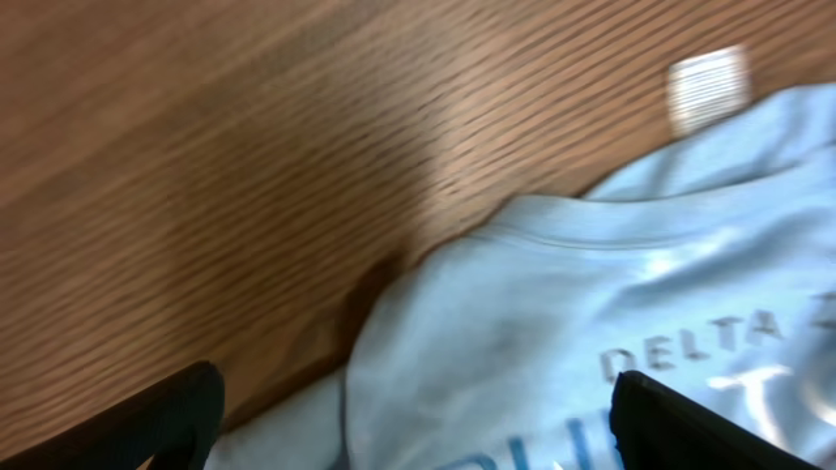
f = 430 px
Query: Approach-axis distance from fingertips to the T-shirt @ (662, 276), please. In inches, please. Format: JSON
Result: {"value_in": 2.9}
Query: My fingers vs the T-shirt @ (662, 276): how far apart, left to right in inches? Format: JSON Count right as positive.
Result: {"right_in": 3.9}
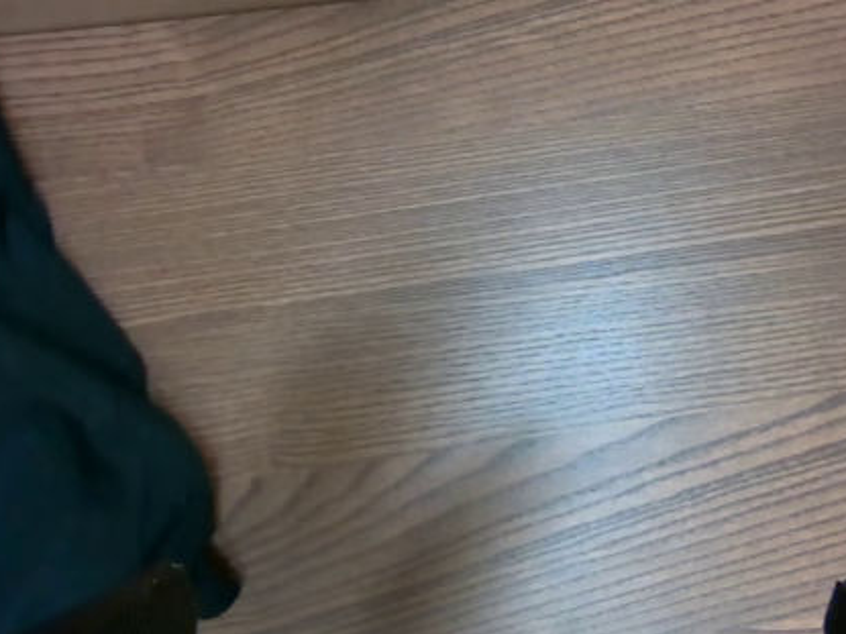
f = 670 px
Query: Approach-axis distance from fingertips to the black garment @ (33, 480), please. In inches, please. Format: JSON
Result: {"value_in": 7.3}
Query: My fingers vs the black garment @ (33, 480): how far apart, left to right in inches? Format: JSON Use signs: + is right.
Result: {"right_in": -9.0}
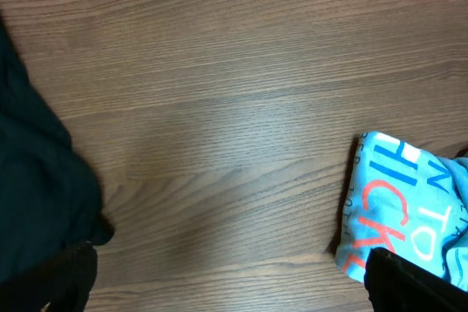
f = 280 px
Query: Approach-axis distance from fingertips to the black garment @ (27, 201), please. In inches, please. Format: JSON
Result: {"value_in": 7.2}
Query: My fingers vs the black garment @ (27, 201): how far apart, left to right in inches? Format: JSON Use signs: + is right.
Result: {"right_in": -8.9}
